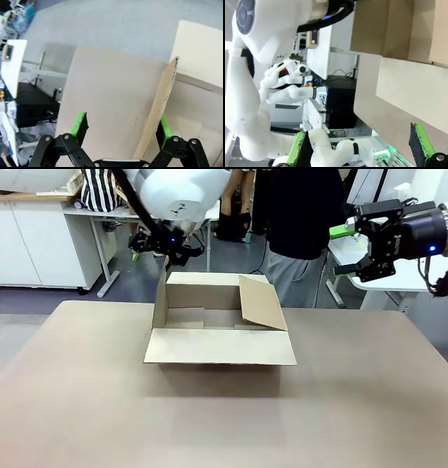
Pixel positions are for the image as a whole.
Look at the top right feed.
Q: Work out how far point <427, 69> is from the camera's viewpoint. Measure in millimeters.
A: 387 mm
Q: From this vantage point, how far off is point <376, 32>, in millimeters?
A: 510 mm
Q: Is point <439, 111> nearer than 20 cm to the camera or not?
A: No
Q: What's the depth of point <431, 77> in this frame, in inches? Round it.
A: 15 in
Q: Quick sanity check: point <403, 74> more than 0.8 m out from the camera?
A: No
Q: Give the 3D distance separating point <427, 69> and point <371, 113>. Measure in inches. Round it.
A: 19 in
